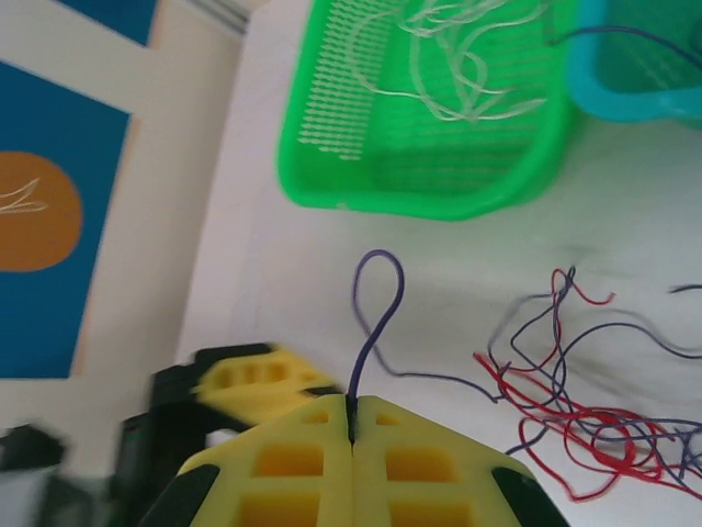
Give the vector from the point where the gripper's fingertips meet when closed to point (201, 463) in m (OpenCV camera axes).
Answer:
(-0.023, -0.004, -0.030)

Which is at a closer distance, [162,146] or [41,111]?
[41,111]

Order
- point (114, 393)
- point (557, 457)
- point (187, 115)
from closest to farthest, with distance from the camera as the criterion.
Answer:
point (557, 457) → point (114, 393) → point (187, 115)

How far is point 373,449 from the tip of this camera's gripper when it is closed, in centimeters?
2.6

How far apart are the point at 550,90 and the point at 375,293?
240 millimetres

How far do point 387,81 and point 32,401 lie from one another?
2.076 ft

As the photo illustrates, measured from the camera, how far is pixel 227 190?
2.206 feet

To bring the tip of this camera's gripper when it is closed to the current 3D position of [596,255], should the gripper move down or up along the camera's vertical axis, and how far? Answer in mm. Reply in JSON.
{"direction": "up", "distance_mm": 39}

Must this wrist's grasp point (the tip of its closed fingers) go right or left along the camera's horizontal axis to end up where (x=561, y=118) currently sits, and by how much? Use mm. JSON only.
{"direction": "right", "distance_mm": 112}

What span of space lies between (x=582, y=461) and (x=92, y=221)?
66.8 centimetres

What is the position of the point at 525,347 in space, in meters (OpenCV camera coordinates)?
(0.129, 0.061, 0.313)

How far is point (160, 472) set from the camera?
0.597 ft

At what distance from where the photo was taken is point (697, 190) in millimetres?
259

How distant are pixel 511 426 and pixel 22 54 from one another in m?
0.724

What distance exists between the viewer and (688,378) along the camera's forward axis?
0.246 metres

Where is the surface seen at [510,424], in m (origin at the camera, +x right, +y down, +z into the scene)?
(0.117, 0.116, 0.310)

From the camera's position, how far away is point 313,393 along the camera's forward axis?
193 mm

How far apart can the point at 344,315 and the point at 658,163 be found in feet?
0.955

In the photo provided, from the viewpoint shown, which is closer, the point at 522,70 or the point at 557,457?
the point at 557,457

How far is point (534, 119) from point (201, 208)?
582 millimetres

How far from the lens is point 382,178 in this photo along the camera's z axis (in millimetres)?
435

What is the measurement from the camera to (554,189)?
31.9 centimetres

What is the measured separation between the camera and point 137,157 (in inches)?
26.53

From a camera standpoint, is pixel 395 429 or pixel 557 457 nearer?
pixel 395 429

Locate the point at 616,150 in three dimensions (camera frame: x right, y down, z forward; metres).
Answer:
(0.185, -0.078, 0.294)

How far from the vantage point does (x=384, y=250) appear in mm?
424

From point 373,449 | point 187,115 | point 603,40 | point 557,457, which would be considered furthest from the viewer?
point 187,115
